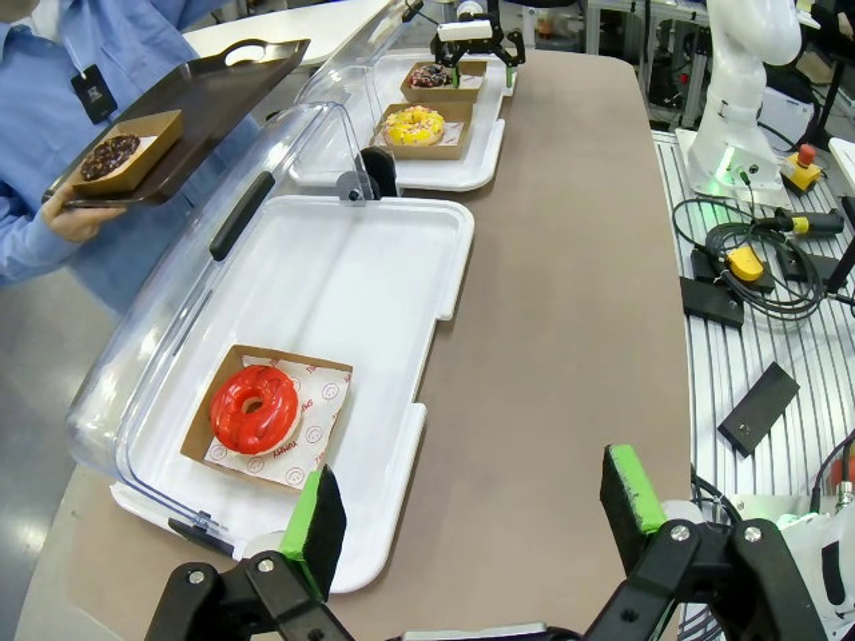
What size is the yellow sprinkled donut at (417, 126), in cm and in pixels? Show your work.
Physical span ≈ 9.0 cm
Opposite edges: (385, 125), (444, 125)
Apparent span = 444 - 385 = 59 px
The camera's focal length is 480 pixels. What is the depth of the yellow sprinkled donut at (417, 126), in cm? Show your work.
Distance = focal length · physical span / apparent span = 480 · 9.0 / 59 = 73.2 cm
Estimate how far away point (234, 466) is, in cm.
42.8
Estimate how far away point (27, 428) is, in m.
1.54
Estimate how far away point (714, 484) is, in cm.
50.4
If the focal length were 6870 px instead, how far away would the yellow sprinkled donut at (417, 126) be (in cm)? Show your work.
Distance = focal length · physical span / apparent span = 6870 · 9.0 / 59 = 1048.0 cm
